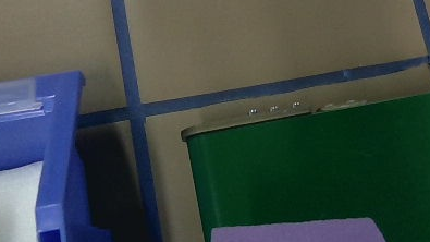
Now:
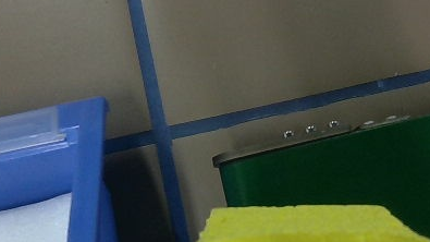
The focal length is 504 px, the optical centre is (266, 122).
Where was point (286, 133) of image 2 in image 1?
[251, 112]
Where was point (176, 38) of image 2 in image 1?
[154, 21]
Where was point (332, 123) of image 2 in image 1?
[295, 105]
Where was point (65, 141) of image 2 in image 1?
[42, 109]
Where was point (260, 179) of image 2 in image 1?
[225, 152]
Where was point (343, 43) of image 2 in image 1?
[313, 32]
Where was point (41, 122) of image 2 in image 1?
[19, 92]
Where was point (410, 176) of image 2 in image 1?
[365, 155]
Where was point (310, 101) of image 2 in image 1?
[279, 86]
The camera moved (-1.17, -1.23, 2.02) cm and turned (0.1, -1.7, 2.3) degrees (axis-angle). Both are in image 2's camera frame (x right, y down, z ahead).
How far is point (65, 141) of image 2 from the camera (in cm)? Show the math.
In image 1: (42, 109)
Lens distortion: small
Without the rotation = (42, 109) rotated by (-0.1, 1.7, -2.3) degrees = (59, 119)
Disparity in y = 119 − 141 = -22 px
Pixels from centre = 119 − 122 = -3 px
Depth = (focal length × move down − pixels from centre × move ahead) / disparity = (504 × (-1.23) − (-3) × 2.02) / (-22) = (-619.92 − (-6.06)) / (-22) = -613.86 / (-22) = 27.9 cm
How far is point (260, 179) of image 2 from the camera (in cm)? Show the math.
In image 1: (225, 152)
Lens distortion: small
Without the rotation = (225, 152) rotated by (-0.1, 1.7, -2.3) degrees = (241, 154)
Disparity in y = 154 − 179 = -25 px
Pixels from centre = 154 − 122 = 32 px
Depth = (focal length × move down − pixels from centre × move ahead) / disparity = (504 × (-1.23) − 32 × 2.02) / (-25) = (-619.92 − 64.64) / (-25) = -684.56 / (-25) = 27.4 cm
